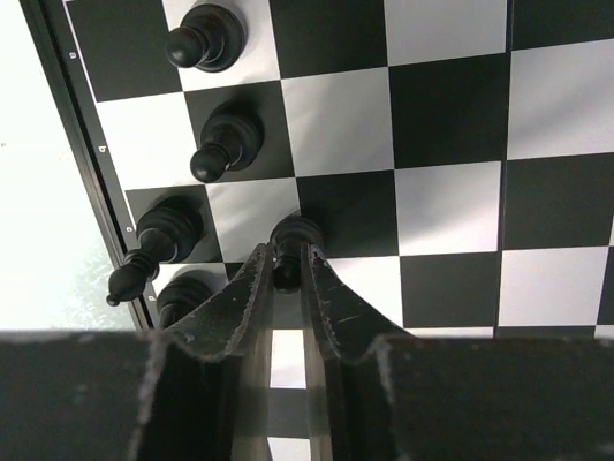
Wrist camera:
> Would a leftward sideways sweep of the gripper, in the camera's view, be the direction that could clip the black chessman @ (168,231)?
yes
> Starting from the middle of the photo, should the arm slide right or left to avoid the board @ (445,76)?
left
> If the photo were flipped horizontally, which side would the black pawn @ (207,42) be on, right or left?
right
